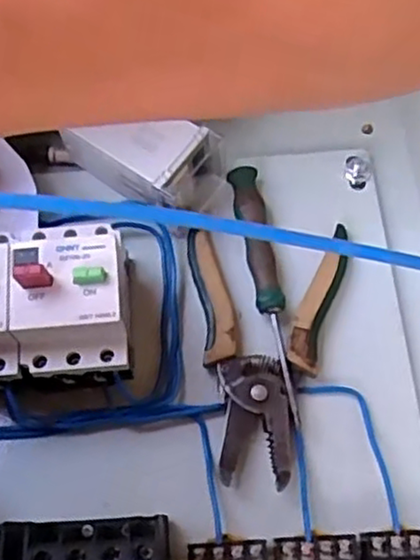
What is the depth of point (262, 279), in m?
0.395
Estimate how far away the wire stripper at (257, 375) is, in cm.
39.4
